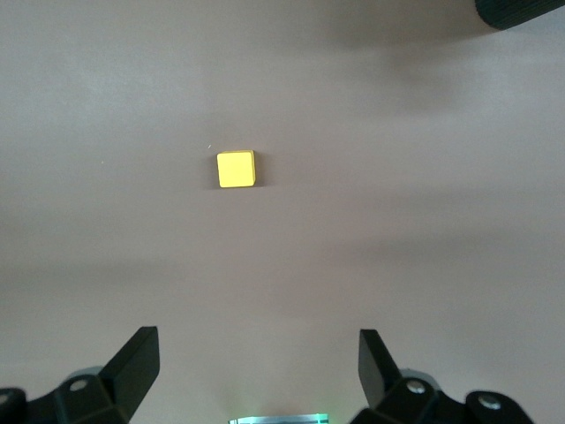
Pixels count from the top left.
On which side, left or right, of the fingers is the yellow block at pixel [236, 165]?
left
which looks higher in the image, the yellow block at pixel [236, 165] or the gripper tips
the yellow block at pixel [236, 165]
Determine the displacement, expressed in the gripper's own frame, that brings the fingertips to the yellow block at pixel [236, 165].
0.056 meters to the left, then 0.090 meters up, then 0.345 meters forward
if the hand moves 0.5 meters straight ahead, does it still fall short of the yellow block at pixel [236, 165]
no
